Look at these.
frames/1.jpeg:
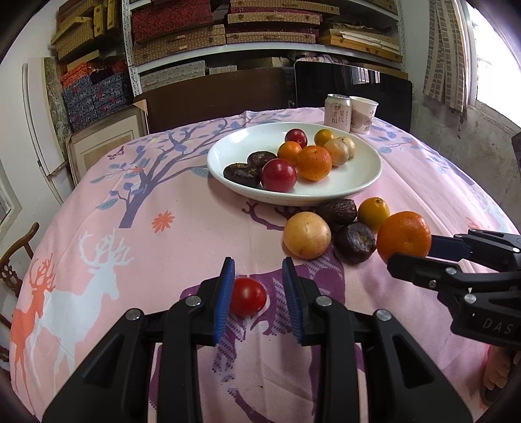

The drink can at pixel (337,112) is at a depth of 379 millimeters.
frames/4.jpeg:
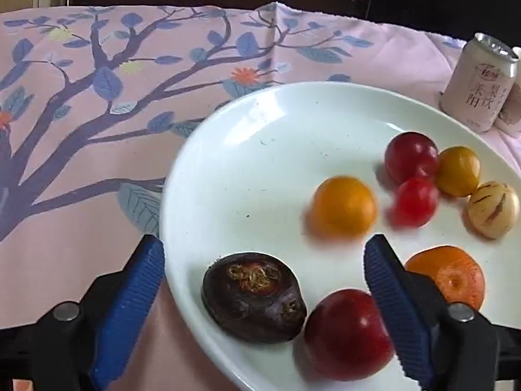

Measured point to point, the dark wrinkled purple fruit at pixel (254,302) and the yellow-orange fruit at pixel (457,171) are 173 millimeters apart.
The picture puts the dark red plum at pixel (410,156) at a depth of 223 millimeters.
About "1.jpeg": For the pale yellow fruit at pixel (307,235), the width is 41 millimeters.
